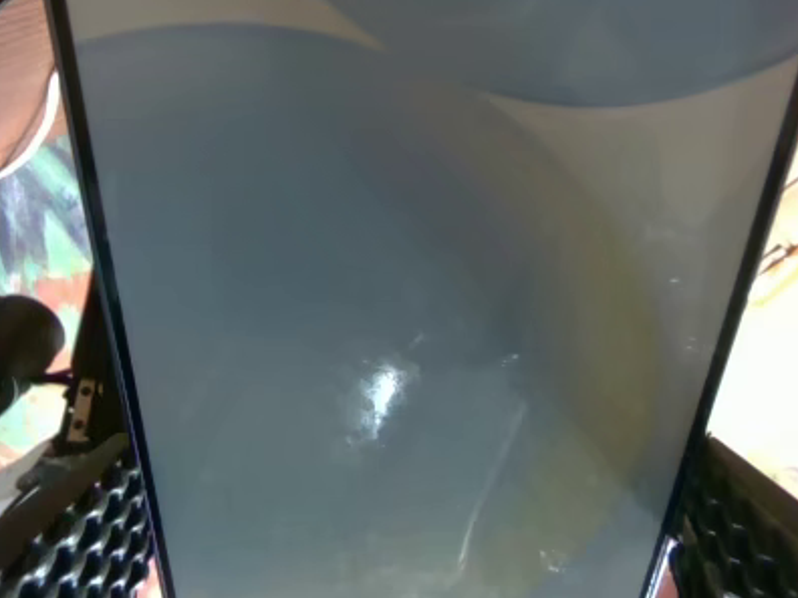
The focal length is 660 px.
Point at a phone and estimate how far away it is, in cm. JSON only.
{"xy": [436, 89], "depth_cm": 6.8}
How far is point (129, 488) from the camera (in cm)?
9.3
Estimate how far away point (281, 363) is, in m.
0.08
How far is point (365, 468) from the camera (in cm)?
9.0
